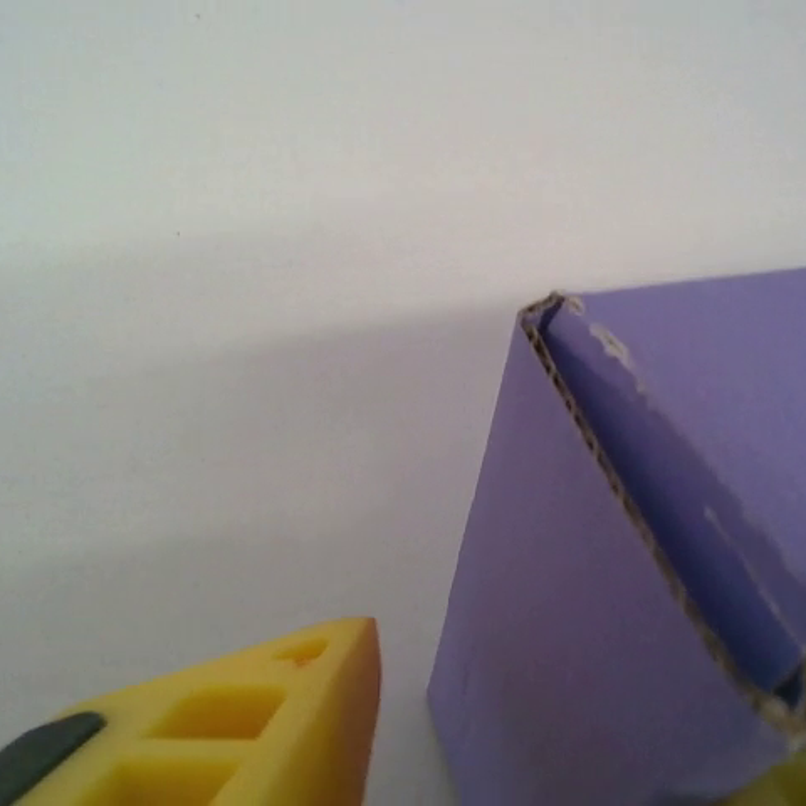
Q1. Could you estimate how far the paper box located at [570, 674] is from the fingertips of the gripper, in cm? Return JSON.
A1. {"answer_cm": 2.3}

